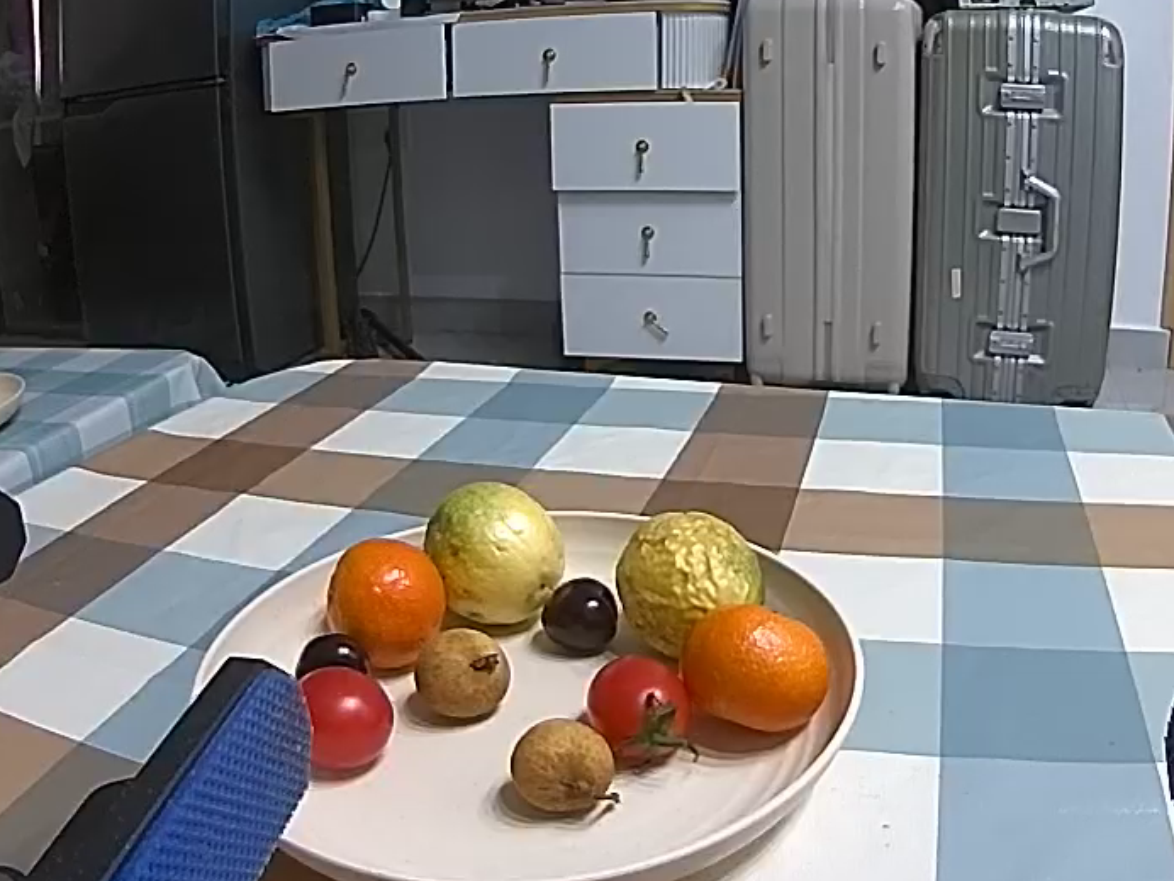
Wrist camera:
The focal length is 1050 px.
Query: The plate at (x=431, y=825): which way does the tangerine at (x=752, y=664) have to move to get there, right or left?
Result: Left.
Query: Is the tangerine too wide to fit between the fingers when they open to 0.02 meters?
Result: Yes.
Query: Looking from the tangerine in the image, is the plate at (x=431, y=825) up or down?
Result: Down.
